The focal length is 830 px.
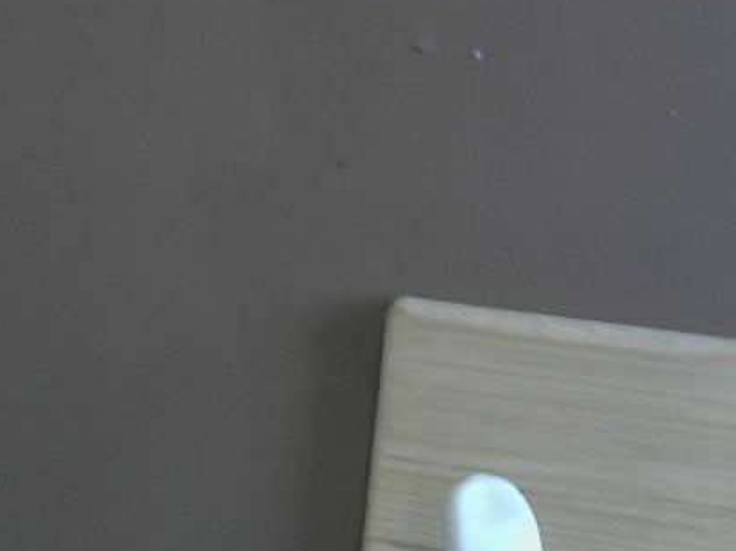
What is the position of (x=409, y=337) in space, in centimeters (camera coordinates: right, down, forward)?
(1.1, 1.6, 22.1)

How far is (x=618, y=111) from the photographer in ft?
0.727

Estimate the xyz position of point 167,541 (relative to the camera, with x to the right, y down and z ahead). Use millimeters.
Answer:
(-59, 79, 256)

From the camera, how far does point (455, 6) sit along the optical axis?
225 millimetres

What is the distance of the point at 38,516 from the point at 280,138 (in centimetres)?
13.6

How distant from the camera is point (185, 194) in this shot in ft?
0.798

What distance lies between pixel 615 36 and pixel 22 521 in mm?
225

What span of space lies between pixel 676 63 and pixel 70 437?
0.675 ft

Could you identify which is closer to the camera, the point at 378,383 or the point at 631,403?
the point at 631,403

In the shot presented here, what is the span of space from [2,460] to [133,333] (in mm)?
57

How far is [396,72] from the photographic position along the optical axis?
0.754 ft

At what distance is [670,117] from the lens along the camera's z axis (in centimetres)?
22.0

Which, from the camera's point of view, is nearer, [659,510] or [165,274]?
[659,510]

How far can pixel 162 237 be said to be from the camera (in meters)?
0.246

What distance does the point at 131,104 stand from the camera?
0.243 m

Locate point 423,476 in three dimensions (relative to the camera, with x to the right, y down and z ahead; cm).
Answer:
(1.5, 5.4, 22.4)

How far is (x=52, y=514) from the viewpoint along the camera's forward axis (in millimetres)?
260

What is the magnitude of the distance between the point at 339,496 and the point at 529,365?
0.070m

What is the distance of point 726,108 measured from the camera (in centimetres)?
21.7

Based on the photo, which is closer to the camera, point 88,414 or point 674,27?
point 674,27

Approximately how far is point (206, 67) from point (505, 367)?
4.70 inches
